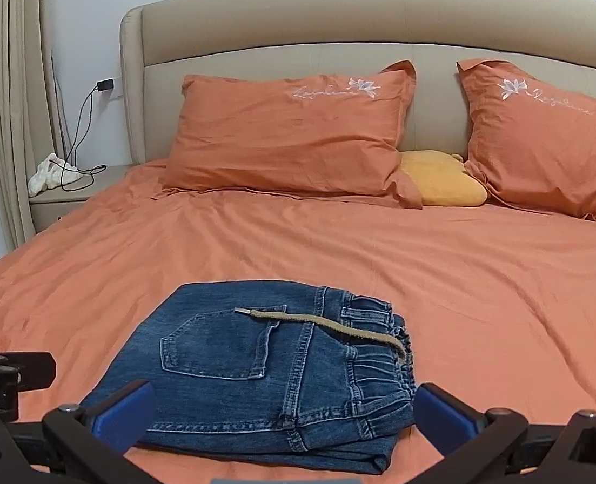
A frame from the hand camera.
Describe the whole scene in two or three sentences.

A folded pair of blue jeans with a tan drawstring lies on a bed with orange bedding, between the blue-padded jaws of a gripper. Two orange pillows with white embroidery and a smaller yellow cushion rest near a beige padded headboard. To the left, a white cloth and a dark cable sit on a nightstand beside a curtain.

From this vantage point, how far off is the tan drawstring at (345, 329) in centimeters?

41.8

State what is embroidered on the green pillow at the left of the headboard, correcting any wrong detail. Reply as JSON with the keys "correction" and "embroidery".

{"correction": "The pillow is orange, not green", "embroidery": "a white flower and cursive lettering"}

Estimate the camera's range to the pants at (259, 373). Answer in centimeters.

36.5

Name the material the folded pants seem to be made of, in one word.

Denim

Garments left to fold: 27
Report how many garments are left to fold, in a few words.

27 garments left

